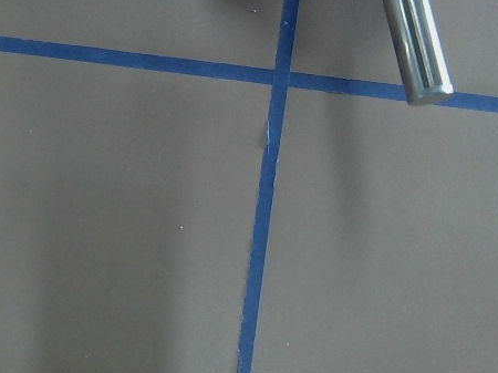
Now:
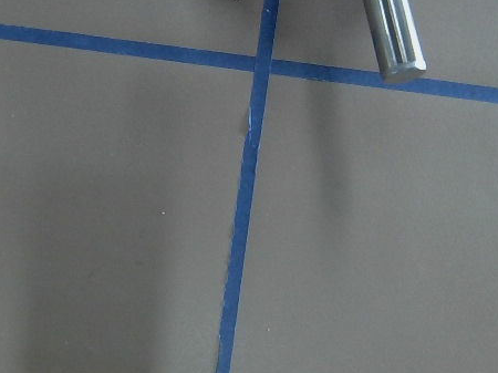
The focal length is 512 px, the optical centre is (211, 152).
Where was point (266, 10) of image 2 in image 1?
[284, 22]
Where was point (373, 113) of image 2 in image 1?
[393, 126]
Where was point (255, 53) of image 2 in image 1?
[273, 66]
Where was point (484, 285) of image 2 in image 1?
out of view
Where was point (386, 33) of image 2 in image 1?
[413, 56]
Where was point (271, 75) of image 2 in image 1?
[290, 88]
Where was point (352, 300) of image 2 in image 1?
[371, 315]
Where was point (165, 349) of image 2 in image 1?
[184, 363]
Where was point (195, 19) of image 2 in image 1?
[212, 32]
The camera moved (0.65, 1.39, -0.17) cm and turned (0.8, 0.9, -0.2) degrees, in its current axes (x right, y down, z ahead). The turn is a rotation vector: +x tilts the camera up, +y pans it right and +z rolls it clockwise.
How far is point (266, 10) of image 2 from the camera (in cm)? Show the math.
Same point in image 1: (284, 22)
Lens distortion: small
Without the rotation = (284, 22) rotated by (-0.8, -0.9, 0.2) degrees = (276, 30)
Shift in y = 30 - 10 = 20 px
Pixels from centre = 30 - 152 = -122 px
Depth = (focal length * move down - pixels from centre * move ahead) / shift = (512 * 1.39 - (-122) * (-0.17)) / 20 = (711.68 - 20.74) / 20 = 690.94 / 20 = 34.5 cm
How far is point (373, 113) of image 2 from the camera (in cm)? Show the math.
Same point in image 1: (393, 126)
Lens distortion: small
Without the rotation = (393, 126) rotated by (-0.8, -0.9, 0.2) degrees = (384, 134)
Shift in y = 134 - 113 = 21 px
Pixels from centre = 134 - 152 = -18 px
Depth = (focal length * move down - pixels from centre * move ahead) / shift = (512 * 1.39 - (-18) * (-0.17)) / 21 = (711.68 - 3.06) / 21 = 708.62 / 21 = 33.7 cm
